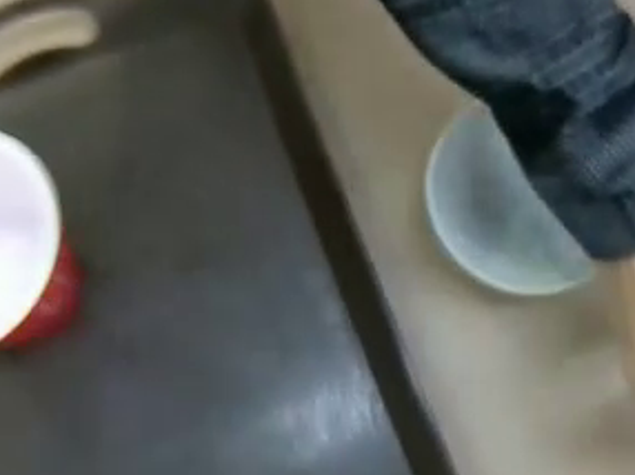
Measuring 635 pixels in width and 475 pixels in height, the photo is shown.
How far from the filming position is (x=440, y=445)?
0.42 m

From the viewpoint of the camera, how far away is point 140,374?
426 millimetres

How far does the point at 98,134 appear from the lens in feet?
1.48

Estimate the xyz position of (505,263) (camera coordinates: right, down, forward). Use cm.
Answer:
(10.5, 1.4, 44.4)

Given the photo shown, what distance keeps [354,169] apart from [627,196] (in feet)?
0.60

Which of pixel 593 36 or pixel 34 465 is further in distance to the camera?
pixel 34 465

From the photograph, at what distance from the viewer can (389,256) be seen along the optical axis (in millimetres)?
456

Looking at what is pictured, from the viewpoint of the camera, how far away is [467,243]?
0.44 m

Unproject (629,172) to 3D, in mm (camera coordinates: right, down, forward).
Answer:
(129, -28, 317)

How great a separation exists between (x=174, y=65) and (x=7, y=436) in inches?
9.11

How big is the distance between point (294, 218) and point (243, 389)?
10.0cm

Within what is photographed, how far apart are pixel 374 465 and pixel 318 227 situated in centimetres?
13.6

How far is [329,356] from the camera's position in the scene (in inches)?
17.39

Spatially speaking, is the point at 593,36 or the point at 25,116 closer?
the point at 593,36

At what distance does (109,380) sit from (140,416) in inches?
1.00

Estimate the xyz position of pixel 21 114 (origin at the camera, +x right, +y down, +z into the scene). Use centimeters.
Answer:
(-17.3, -7.2, 44.4)

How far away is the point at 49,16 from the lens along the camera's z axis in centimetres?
45.9

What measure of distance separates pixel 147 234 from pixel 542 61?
0.779 ft

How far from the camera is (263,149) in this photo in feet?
1.51

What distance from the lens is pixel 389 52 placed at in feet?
1.61

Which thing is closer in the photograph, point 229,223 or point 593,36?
point 593,36
